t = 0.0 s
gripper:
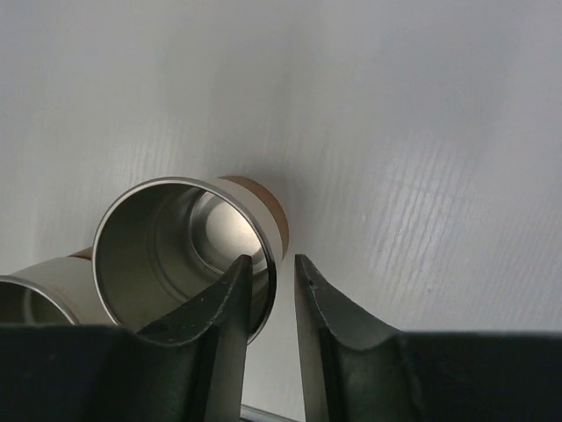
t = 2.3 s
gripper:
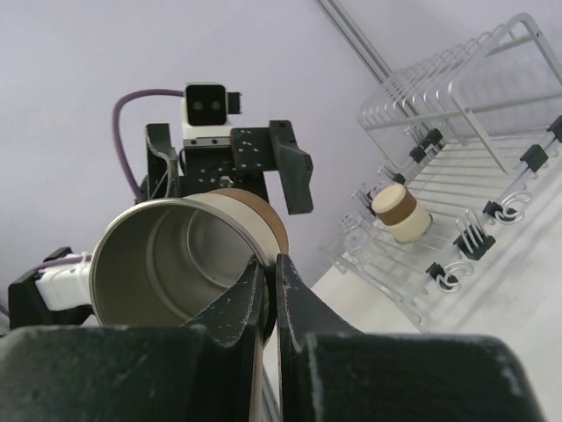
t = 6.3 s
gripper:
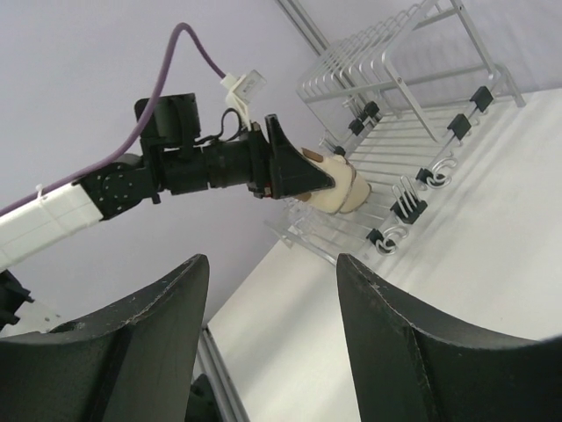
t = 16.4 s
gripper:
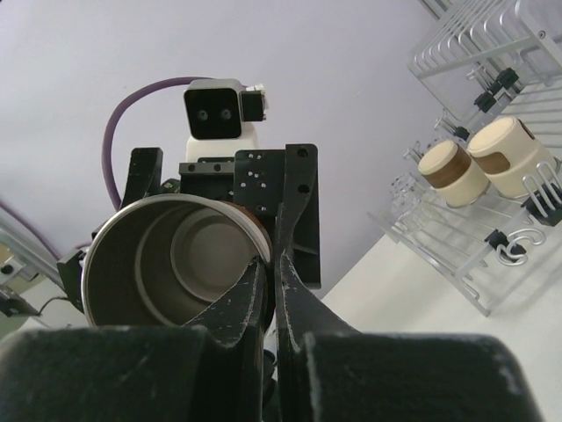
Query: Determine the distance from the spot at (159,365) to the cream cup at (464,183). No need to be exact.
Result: 56 centimetres.
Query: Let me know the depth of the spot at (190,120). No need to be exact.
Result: 27 centimetres.
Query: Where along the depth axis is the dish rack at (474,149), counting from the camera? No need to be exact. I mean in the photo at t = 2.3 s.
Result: 75 centimetres.
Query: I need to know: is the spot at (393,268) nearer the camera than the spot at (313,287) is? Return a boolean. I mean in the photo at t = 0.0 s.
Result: False
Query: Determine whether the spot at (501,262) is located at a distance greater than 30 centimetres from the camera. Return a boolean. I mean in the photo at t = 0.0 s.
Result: False
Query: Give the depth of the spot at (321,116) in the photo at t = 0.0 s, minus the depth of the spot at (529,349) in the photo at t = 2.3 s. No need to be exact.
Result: -18 centimetres.
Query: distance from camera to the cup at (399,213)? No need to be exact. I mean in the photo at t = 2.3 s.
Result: 59 centimetres.
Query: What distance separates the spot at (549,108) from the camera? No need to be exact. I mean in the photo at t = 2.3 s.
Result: 57 centimetres.
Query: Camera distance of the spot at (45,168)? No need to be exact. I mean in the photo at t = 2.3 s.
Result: 72 centimetres.
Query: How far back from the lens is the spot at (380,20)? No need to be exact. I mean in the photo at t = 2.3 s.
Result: 74 centimetres.
